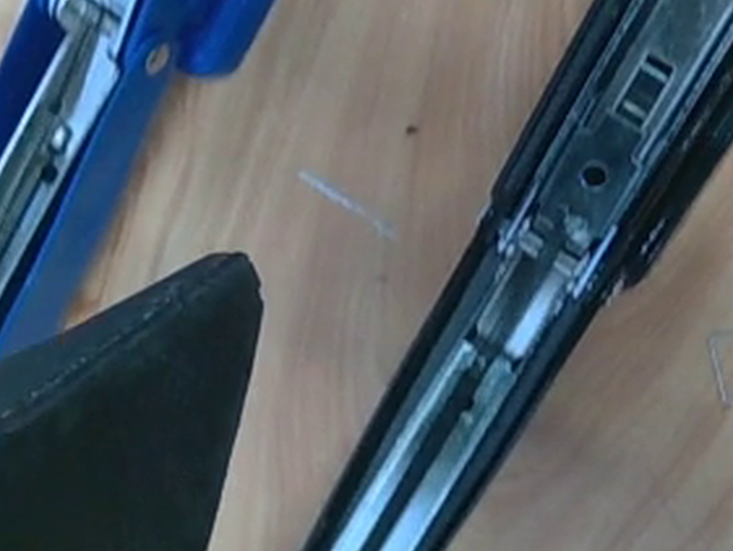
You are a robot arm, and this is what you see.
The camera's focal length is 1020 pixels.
1. Check whether the spot at (585, 534) lies at a greater depth than the spot at (601, 77).
A) No
B) Yes
B)
2. Which is farther out, the spot at (246, 27) or the spot at (637, 199)?
A) the spot at (637, 199)
B) the spot at (246, 27)
B)
3. I need the depth offset of the spot at (405, 155) relative to the spot at (562, 278), please.
A) 30 millimetres
B) 16 millimetres
A)
4. distance from the spot at (246, 27) to the spot at (405, 155)?
A) 19 millimetres
B) 5 millimetres
C) 10 millimetres
D) 38 millimetres
D)
5. What's the z-distance of the spot at (392, 168) from the camera?
A) 197 millimetres
B) 58 millimetres
C) 106 millimetres
D) 31 millimetres
A)
6. What distance separates the spot at (392, 168) from the spot at (601, 77)?
A) 36 millimetres
B) 54 millimetres
C) 16 millimetres
D) 24 millimetres
B)
